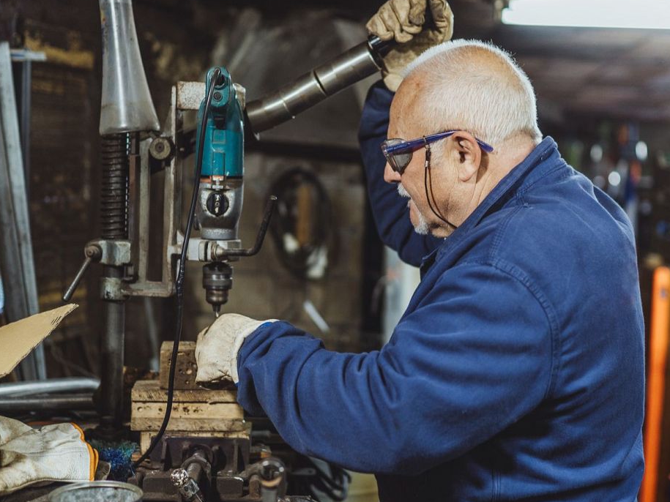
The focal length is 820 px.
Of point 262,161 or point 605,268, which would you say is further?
point 262,161

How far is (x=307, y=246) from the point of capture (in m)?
5.07

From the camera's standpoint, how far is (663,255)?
17.8ft

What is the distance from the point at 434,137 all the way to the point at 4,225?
1.90m

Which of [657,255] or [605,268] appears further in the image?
[657,255]

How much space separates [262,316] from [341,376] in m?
3.75

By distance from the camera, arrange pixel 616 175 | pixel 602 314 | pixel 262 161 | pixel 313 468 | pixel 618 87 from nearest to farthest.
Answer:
pixel 602 314
pixel 313 468
pixel 262 161
pixel 618 87
pixel 616 175

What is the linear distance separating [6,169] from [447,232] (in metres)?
1.87

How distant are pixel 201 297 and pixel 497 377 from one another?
376 centimetres

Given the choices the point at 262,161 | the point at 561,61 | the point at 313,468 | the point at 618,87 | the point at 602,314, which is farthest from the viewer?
the point at 618,87

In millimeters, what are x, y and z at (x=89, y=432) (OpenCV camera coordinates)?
(-566, 419, 1905)

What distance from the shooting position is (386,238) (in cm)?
219

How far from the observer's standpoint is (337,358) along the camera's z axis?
4.52 ft

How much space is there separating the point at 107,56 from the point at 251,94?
2.73 metres

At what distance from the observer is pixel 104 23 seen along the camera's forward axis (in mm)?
1816

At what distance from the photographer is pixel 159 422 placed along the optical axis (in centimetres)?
166

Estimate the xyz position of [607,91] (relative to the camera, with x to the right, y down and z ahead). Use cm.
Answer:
(259, -151, 773)

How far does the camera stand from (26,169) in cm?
312

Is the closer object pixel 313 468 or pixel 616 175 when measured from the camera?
pixel 313 468

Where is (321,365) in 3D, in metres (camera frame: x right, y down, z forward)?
(-0.02, 0.19, 1.37)

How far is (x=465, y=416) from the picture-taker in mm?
1267

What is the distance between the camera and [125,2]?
1.83 meters

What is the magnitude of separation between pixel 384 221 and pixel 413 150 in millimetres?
581
